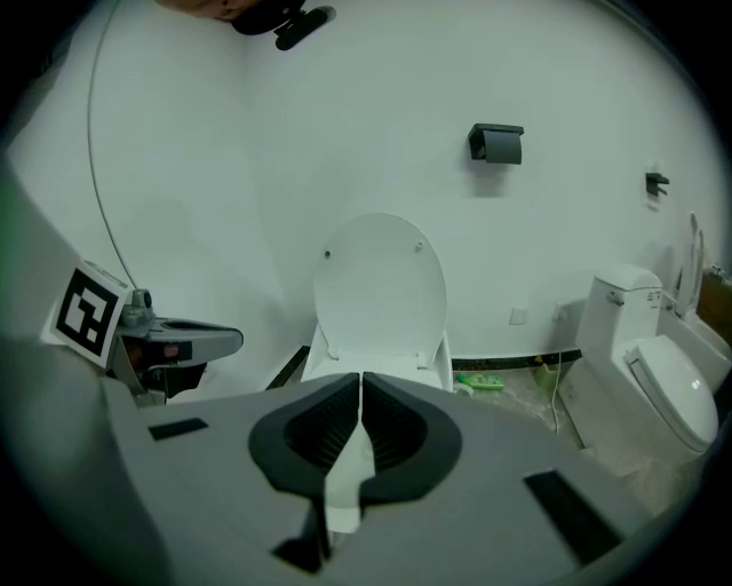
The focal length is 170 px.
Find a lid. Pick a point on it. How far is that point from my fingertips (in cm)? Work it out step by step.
Where the fingertips would meet: pixel (354, 370), depth: about 10.7 cm
Lid: pixel (380, 293), depth: about 45.5 cm
Ahead = object depth - fingertip depth = 45.5 - 10.7 = 34.8 cm
Right of the fingertips: about 4.7 cm
Down from the fingertips: about -4.2 cm
Total distance = sqrt(ahead^2 + right^2 + down^2) = sqrt(34.8^2 + 4.7^2 + (-4.2)^2) = 35.4 cm
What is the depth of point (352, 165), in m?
0.61
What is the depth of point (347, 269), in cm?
46.8
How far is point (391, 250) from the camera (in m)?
0.42
